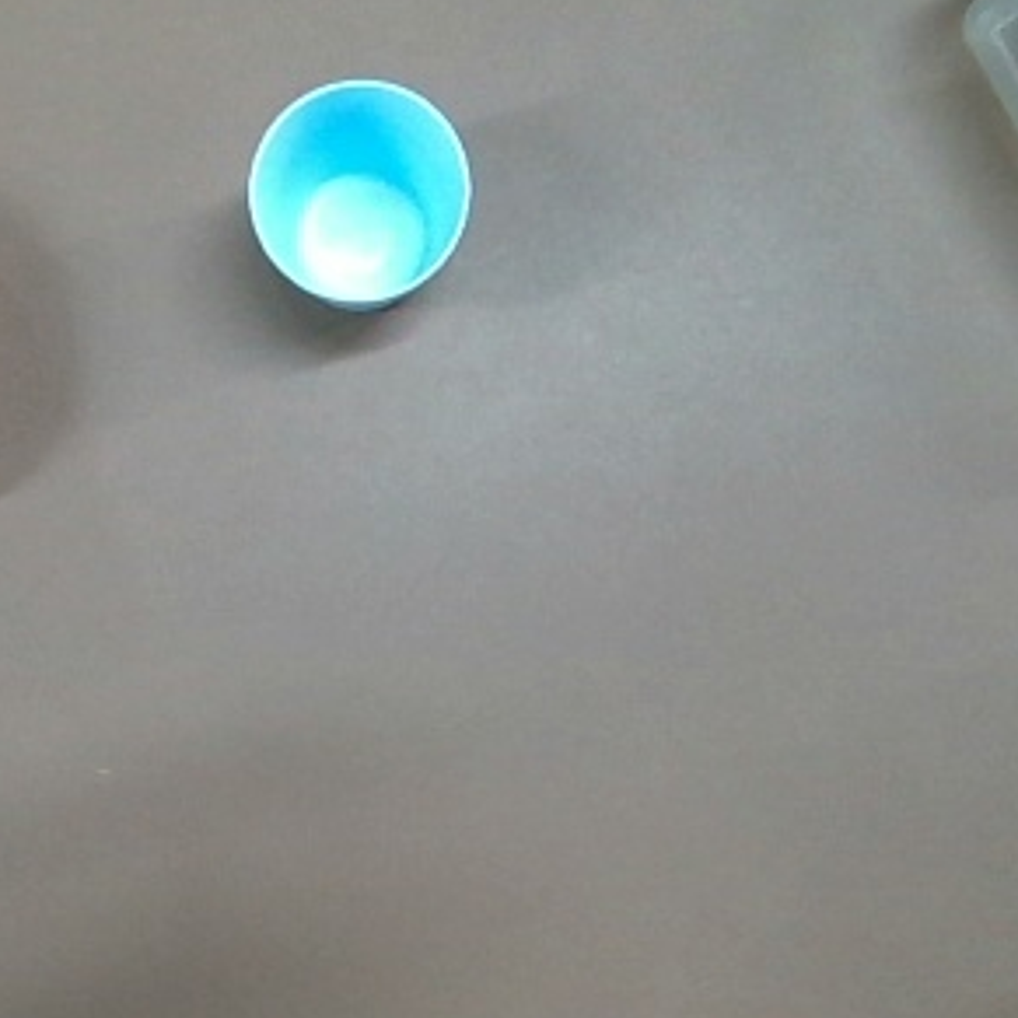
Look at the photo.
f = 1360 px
Can you tell whether the blue bowl at (362, 183) is broader than 20 cm?
Nope
What's the distance from my viewpoint to the blue bowl at (362, 183)? (in cm)
53.0 cm
